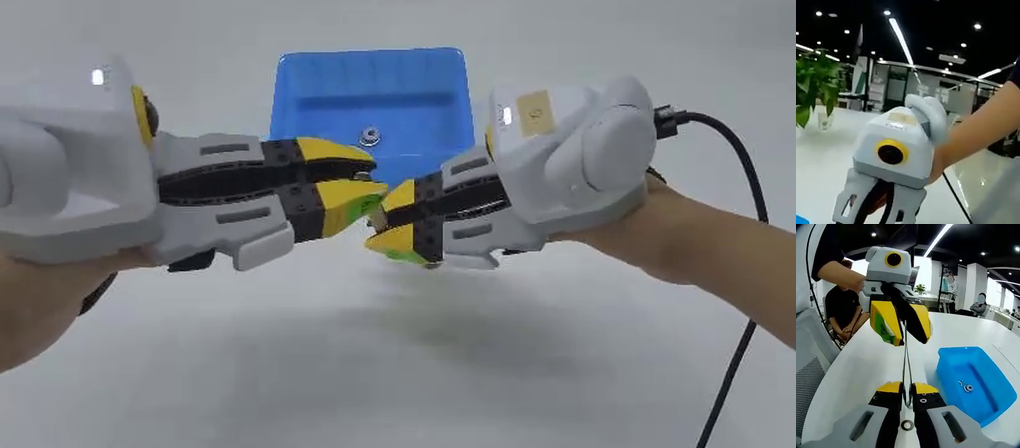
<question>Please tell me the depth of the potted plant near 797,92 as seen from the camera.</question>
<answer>0.576 m.</answer>
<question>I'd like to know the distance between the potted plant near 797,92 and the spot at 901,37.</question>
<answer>4.785 m.</answer>
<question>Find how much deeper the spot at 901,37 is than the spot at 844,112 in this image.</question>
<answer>3.411 m.</answer>
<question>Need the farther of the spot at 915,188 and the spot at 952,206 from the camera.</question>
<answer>The spot at 952,206.</answer>
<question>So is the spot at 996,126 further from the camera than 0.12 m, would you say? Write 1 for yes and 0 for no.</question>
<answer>1</answer>
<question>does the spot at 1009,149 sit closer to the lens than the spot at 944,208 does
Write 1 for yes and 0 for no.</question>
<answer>0</answer>
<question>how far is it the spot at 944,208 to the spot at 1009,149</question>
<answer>5.552 m.</answer>
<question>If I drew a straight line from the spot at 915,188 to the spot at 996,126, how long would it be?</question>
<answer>0.164 m.</answer>
